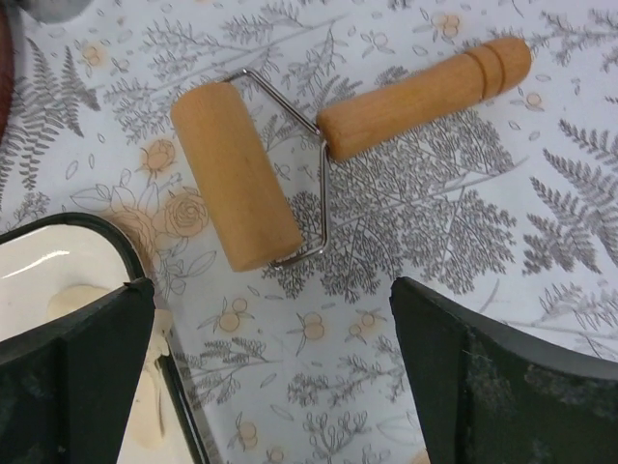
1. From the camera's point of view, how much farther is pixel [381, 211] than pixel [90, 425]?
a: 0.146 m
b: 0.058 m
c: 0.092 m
a
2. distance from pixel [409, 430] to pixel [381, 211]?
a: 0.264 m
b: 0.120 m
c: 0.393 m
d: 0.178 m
b
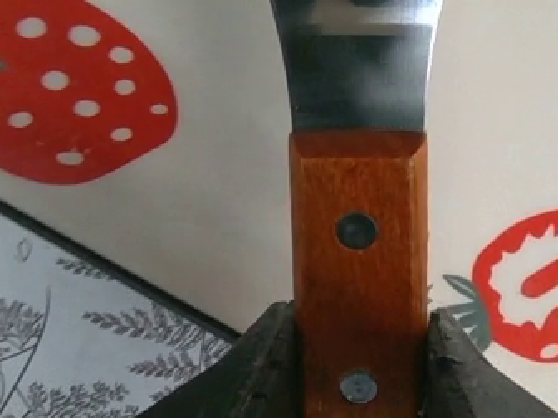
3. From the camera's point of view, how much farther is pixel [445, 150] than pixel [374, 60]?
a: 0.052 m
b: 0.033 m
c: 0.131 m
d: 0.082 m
a
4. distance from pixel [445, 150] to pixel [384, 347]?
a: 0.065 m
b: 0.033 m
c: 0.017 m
a
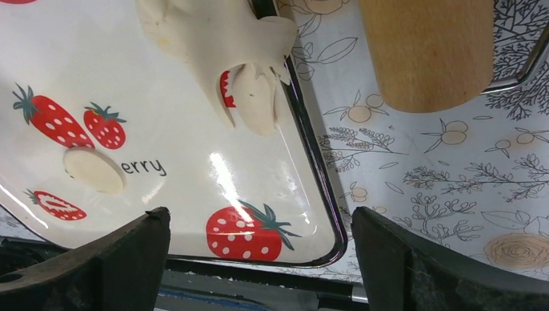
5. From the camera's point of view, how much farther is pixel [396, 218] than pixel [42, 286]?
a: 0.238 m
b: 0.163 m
b
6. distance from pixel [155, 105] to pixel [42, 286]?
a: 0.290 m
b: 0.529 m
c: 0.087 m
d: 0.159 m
d
